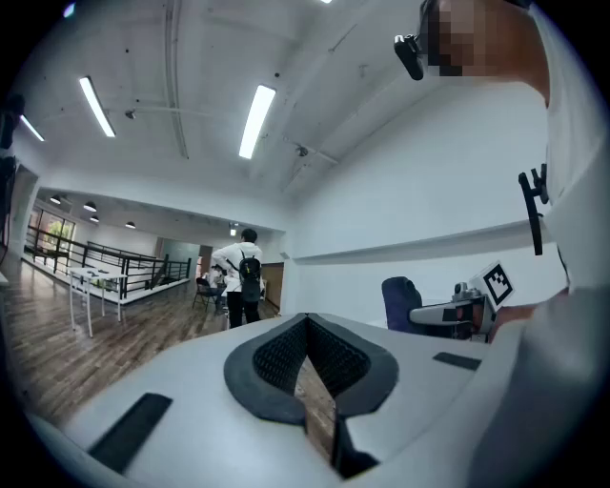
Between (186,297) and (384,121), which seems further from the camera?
(186,297)

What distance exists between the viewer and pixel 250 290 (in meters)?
1.654

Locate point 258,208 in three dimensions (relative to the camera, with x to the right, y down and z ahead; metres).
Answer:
(-1.113, -0.822, 3.231)

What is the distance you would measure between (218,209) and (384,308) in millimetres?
3352

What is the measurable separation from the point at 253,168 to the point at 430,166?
9.976 feet

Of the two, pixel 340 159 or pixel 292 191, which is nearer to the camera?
pixel 340 159

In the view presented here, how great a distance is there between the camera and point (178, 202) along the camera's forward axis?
2.312 m

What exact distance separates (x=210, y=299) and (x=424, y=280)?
5.008m

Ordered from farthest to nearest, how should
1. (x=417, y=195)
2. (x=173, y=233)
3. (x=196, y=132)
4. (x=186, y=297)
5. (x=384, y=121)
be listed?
(x=173, y=233) > (x=186, y=297) > (x=196, y=132) > (x=384, y=121) > (x=417, y=195)

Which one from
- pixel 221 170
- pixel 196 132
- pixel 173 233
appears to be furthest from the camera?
pixel 173 233

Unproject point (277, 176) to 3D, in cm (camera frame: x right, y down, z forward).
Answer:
(-68.7, -161.0, 326.4)

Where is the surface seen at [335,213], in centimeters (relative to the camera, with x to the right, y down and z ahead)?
(45.6, -46.4, 222.6)

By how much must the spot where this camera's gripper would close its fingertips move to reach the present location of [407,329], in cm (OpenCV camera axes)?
(16.2, 9.2, 8.1)

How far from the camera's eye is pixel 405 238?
120.0 centimetres

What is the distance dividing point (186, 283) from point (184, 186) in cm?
472.9

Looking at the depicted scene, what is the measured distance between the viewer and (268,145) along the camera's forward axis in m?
2.166

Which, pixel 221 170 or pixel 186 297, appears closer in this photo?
pixel 221 170

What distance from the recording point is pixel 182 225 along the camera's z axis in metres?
4.622

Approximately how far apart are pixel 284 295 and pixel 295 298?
307mm

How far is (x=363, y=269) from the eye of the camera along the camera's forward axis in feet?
5.786

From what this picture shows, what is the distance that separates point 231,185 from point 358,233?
2921 millimetres

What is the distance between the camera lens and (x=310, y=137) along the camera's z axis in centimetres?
208.8

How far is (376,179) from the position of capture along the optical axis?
1592 mm

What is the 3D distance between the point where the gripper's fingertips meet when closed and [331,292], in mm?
2251

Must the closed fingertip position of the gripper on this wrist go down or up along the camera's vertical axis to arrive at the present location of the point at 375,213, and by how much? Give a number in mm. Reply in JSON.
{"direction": "up", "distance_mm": 406}

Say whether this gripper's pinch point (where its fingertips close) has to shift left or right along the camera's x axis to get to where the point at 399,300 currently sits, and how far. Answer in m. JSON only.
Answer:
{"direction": "right", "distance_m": 0.151}

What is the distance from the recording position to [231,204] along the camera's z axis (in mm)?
2893
